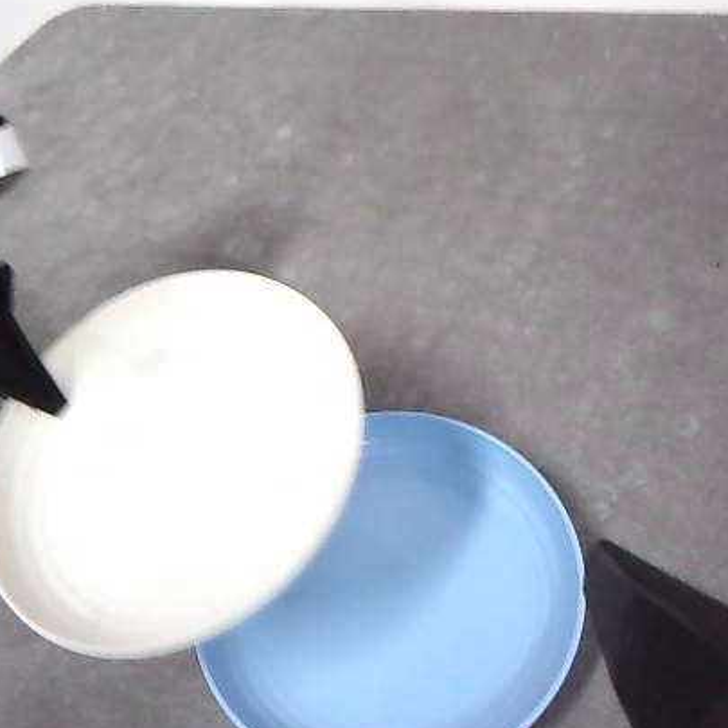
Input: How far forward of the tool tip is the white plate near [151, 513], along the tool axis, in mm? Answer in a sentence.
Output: The remaining forward travel before the fingers are even with the white plate near [151, 513] is 240 mm.
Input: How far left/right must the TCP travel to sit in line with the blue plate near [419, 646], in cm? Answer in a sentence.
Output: In the left-right direction, the blue plate near [419, 646] is displaced from the claw by 6.6 cm right.
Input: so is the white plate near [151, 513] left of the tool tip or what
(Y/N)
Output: Y
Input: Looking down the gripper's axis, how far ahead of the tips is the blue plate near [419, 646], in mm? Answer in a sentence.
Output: The axial distance from the jaws to the blue plate near [419, 646] is 226 mm.
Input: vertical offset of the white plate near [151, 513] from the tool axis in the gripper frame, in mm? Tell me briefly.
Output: The gripper should go 134 mm down.
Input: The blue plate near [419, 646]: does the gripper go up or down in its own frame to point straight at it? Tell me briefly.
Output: Move the gripper down.
